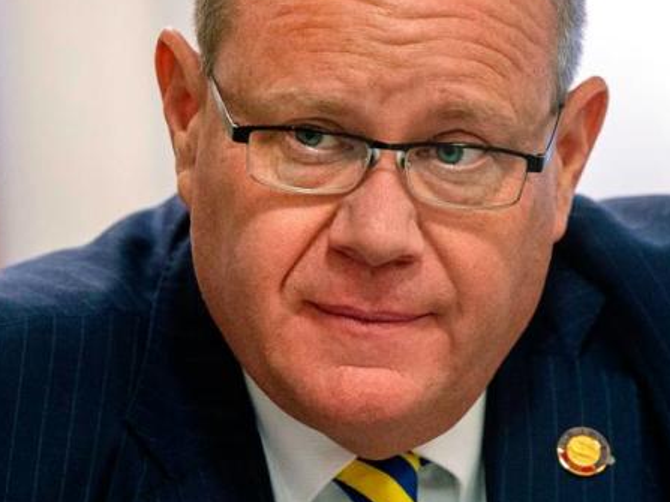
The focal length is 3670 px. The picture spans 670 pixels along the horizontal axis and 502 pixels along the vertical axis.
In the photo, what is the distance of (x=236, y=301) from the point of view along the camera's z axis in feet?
13.9

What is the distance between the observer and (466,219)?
4176mm

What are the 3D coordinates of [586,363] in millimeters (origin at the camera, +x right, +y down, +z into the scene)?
(320, 143, 4674)

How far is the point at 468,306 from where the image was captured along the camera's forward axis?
13.7 ft

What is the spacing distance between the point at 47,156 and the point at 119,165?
0.60 feet

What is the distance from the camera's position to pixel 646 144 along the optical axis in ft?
25.8

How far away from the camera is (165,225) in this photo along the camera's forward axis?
16.2ft

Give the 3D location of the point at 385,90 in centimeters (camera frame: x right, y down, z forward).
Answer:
(6, -18, 408)

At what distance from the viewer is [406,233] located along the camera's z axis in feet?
13.4

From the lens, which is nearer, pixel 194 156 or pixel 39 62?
pixel 194 156

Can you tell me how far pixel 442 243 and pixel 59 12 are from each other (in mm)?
4876

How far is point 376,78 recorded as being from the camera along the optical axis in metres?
4.08

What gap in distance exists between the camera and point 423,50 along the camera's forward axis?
4073 mm

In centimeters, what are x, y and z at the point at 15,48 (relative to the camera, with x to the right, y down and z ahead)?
(-77, -49, 888)

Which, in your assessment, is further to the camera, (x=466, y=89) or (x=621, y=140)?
(x=621, y=140)

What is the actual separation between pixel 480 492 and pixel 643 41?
335 centimetres

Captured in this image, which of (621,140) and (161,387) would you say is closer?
(161,387)

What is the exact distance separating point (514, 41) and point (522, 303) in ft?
1.06

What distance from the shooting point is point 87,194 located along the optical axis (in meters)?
9.07

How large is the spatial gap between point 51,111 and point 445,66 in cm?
495

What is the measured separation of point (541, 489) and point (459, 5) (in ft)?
2.13
